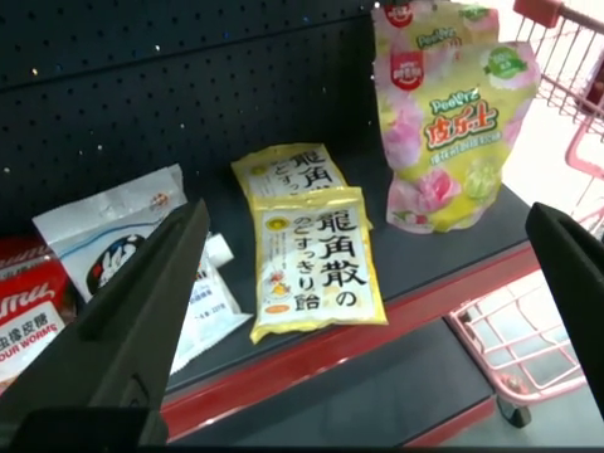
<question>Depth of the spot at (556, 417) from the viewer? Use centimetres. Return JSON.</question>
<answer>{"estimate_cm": 80.5}</answer>
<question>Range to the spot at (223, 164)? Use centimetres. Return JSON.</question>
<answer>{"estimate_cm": 59.1}</answer>
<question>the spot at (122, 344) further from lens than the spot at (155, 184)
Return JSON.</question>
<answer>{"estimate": false}</answer>
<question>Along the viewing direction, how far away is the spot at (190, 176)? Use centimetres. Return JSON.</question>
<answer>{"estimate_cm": 58.4}</answer>
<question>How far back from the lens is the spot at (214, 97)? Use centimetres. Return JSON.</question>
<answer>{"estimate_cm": 52.8}</answer>
